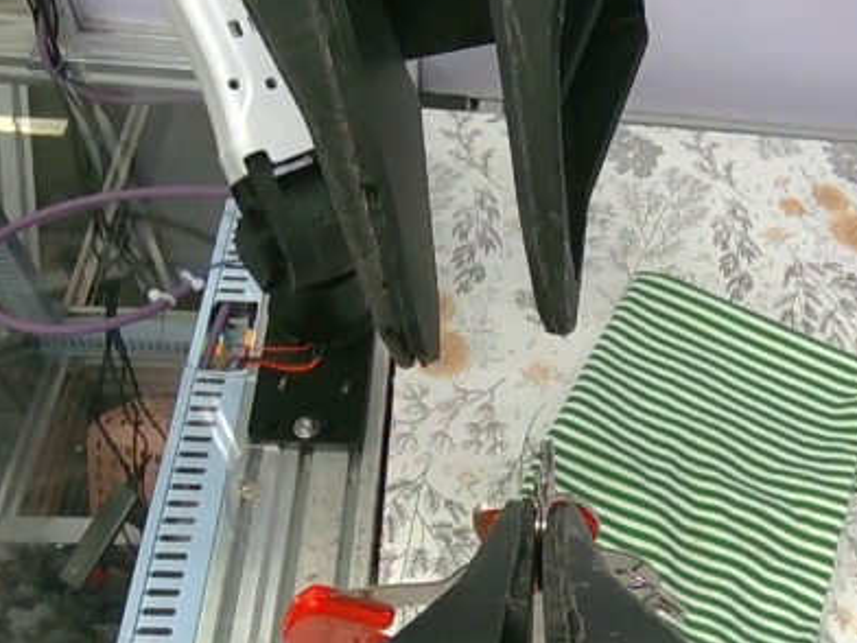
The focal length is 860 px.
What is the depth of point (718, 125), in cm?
77.4
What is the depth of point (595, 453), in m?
0.540
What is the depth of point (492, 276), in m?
0.621
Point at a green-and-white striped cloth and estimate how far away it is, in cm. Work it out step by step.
Location: (726, 449)
Opposite edges: (559, 409), (842, 532)
Size in pixels = √((842 - 559)² + (532 - 409)²) = 309 px
Physical size ≈ 19.2 cm
Distance from the camera = focal length × physical size / size in pixels = 860 × 19.2 / 309 = 53.4 cm
